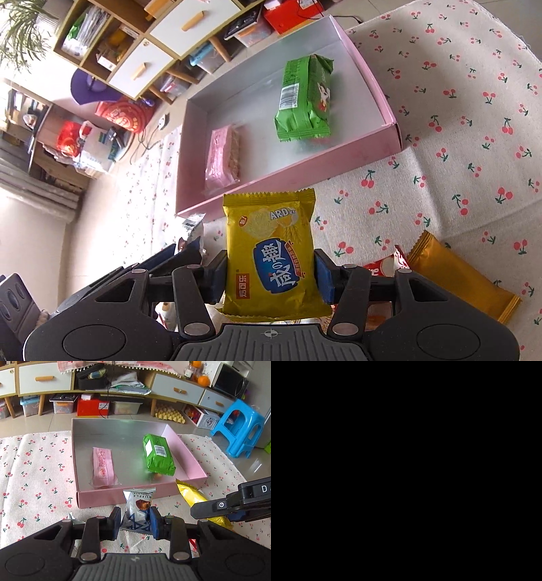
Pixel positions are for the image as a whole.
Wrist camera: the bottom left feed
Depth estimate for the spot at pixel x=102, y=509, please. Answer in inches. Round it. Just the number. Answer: 9
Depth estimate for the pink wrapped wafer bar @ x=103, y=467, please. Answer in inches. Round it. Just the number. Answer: 10
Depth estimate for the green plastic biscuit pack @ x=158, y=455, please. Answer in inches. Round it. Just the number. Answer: 12
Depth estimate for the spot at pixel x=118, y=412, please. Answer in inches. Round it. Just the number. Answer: 44
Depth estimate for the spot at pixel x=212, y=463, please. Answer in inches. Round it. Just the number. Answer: 16
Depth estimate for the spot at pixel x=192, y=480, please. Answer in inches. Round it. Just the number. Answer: 11
